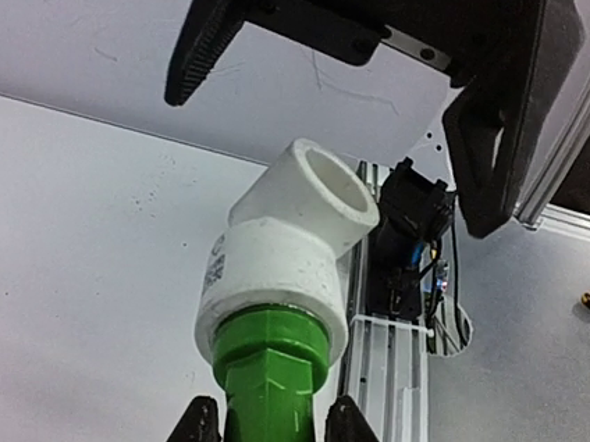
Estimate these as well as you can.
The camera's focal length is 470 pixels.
Let me know the depth of the small grey label at (217, 264).
11.6 centimeters
I want to know how far pixel (166, 384) is from the camera.
44.6 centimeters
For this image, determine the depth of pixel (393, 377).
49.6 centimeters
how far is it pixel (167, 192) to the small grey label at (217, 264)
55.6 centimeters
Camera-to-pixel (181, 277) range?
54.8 centimeters
In terms of distance from the camera, does pixel (167, 192) exceed pixel (386, 163)?
nope
Depth to pixel (63, 344), please.
44.5 centimeters
